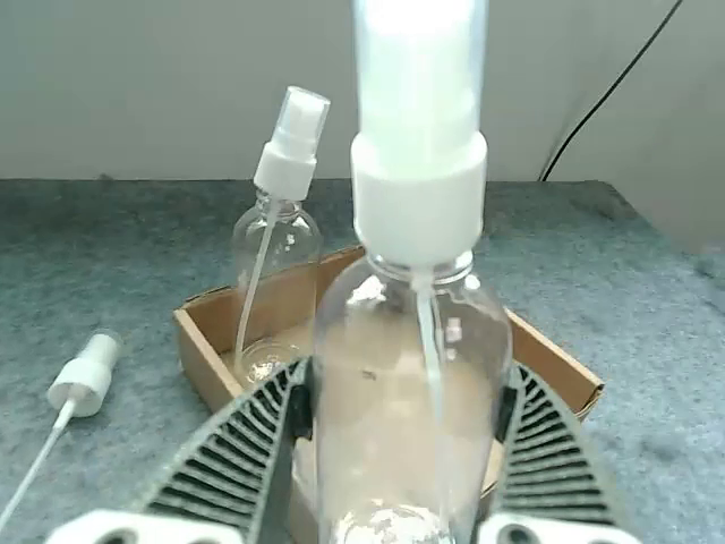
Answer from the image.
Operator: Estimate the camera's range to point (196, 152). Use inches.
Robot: 16.9 inches
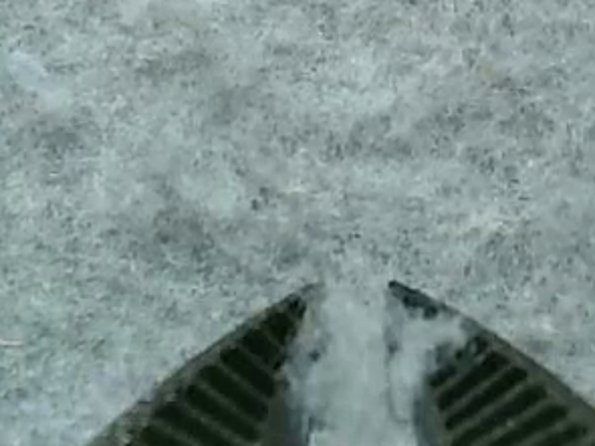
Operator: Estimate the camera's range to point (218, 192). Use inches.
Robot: 6.6 inches
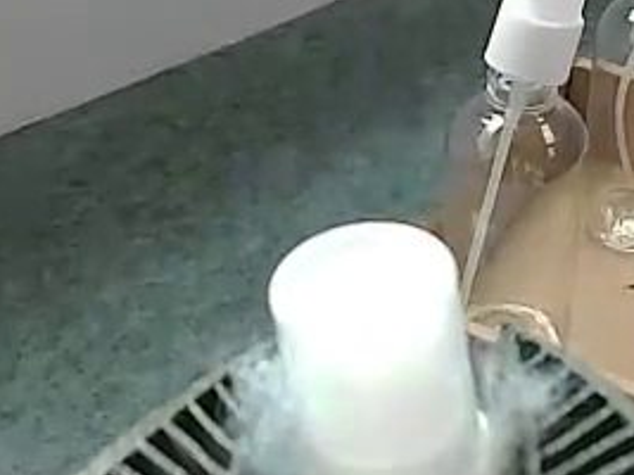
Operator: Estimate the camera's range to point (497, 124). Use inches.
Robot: 11.5 inches
